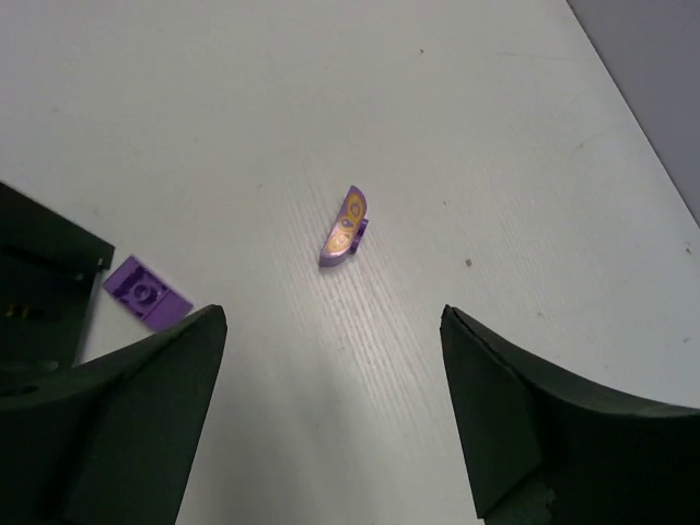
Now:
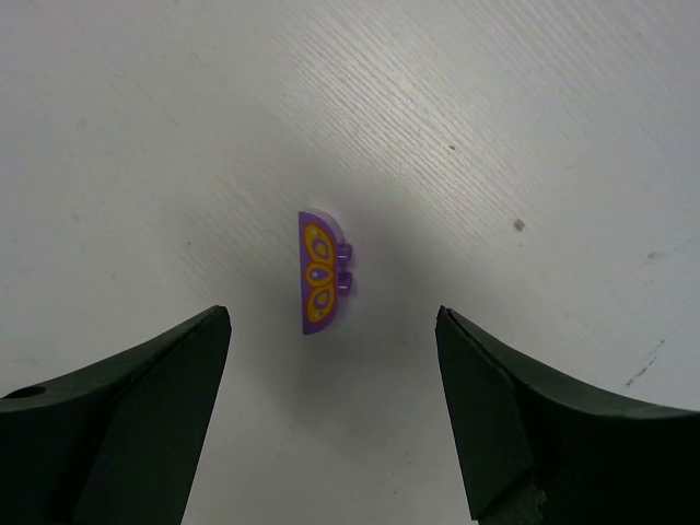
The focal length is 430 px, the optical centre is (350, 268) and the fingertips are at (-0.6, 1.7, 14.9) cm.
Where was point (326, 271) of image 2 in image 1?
[352, 223]
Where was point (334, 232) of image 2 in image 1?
[366, 205]
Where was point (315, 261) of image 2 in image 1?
[348, 215]
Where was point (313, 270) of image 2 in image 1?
[345, 220]
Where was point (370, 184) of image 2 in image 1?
[390, 202]
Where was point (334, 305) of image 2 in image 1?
[347, 247]
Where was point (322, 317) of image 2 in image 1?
[336, 250]
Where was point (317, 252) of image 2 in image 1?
[352, 210]
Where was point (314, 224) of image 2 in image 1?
[357, 195]
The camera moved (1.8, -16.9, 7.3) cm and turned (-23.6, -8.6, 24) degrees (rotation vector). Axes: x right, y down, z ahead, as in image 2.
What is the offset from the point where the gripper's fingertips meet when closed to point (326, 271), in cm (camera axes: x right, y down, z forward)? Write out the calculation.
Match in image 1: (352, 223)
Lens distortion: small
Without the rotation = (352, 223) rotated by (23.6, 8.6, -24) degrees = (359, 17)
Disparity in y = 17 - 271 = -254 px
Pixels from centre = 17 - 268 = -251 px
Depth = (focal length × move down - pixels from centre × move ahead) / disparity = (430 × (-16.9) - (-251) × 7.3) / (-254) = (-7267 - (-1832.3)) / (-254) = -5434.7 / (-254) = 21.4 cm
Right of the camera = (x - centre x) × depth / focal length = (326 - 350) × 21.4 / 430 = -1.2 cm
Down from the camera = (y - centre y) × depth / focal length = (271 - 268) × 21.4 / 430 = 0.1 cm
From the fingertips = (right, down, depth) - fingertips = (-1.2, 0.1, 21.4) - (-0.6, 1.7, 14.9) = (-0.6, -1.6, 6.5) cm
Would the fingertips close on that exact spot? no
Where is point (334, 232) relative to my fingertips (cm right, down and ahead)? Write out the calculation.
Match in image 1: (366, 205)
Lens distortion: small
Without the rotation = (366, 205) rotated by (23.6, 8.6, -24) degrees = (365, -13)
Disparity in y = -13 - 232 = -245 px
Pixels from centre = -13 - 268 = -281 px
Depth = (focal length × move down - pixels from centre × move ahead) / disparity = (430 × (-16.9) - (-281) × 7.3) / (-245) = (-7267 - (-2051.3)) / (-245) = -5215.7 / (-245) = 21.3 cm
Right of the camera = (x - centre x) × depth / focal length = (334 - 350) × 21.3 / 430 = -0.8 cm
Down from the camera = (y - centre y) × depth / focal length = (232 - 268) × 21.3 / 430 = -1.8 cm
From the fingertips = (right, down, depth) - fingertips = (-0.8, -1.8, 21.3) - (-0.6, 1.7, 14.9) = (-0.2, -3.5, 6.4) cm
Would the fingertips close on that exact spot? no
